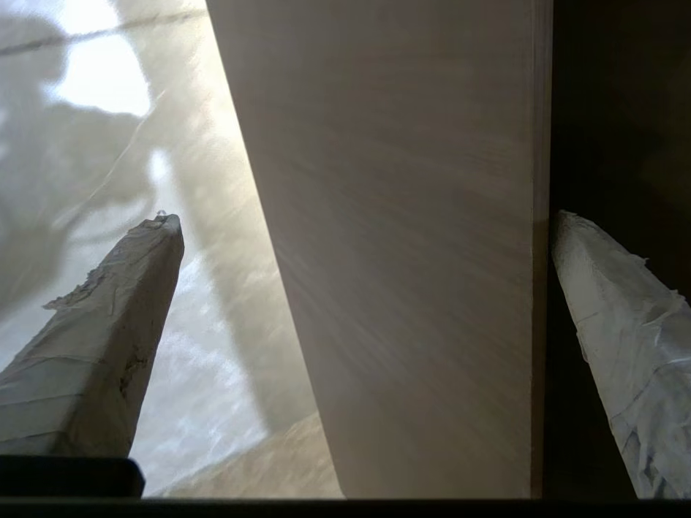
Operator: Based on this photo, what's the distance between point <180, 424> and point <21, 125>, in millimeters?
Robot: Going straight from point <180, 424> to point <21, 125> covers 408 mm.
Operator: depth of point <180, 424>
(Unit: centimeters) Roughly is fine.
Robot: In this image, the depth of point <180, 424> is roughly 62 cm.
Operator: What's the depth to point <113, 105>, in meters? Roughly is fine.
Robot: The camera is separated from point <113, 105> by 0.45 m.
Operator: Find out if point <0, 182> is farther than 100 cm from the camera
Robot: No.
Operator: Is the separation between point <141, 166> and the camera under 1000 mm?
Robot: Yes.
